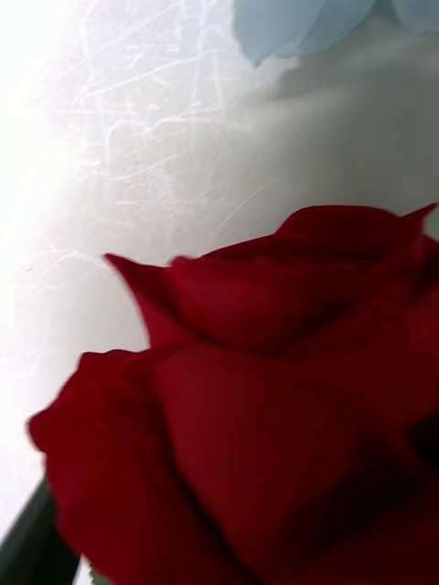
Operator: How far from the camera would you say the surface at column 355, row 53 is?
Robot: 9.0 centimetres
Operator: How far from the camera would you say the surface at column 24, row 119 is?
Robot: 10.2 centimetres
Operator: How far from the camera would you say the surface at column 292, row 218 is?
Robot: 9.6 centimetres
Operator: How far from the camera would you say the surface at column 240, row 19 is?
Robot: 9.1 centimetres
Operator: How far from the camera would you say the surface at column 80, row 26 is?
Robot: 9.7 centimetres
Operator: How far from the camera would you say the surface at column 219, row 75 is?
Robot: 9.4 centimetres
